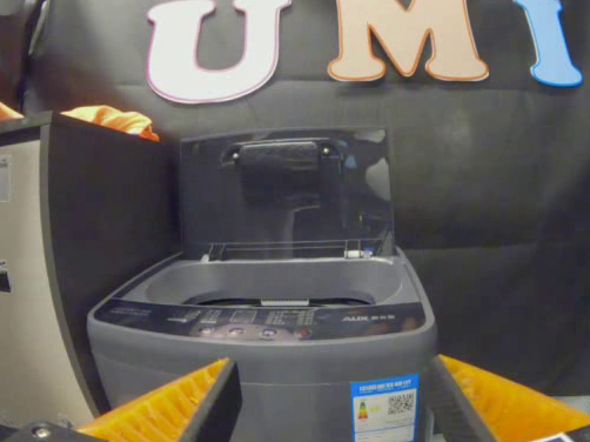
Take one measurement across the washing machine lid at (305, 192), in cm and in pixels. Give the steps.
Real size ≈ 38.9 cm
Opposite edges: (180, 195), (390, 191)
Size in the image = sqrt((390 - 180)^2 + (195 - 191)^2) = 210 px
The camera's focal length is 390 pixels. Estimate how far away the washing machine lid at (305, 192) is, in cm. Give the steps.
Distance from the camera = focal length * real size / size in the image = 390 * 38.9 / 210 = 72.2 cm
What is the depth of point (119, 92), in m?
0.635
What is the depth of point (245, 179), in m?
0.677
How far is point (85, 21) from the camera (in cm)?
62.3
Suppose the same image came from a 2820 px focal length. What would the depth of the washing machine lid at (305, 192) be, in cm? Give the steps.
Distance from the camera = focal length * real size / size in the image = 2820 * 38.9 / 210 = 522.4 cm
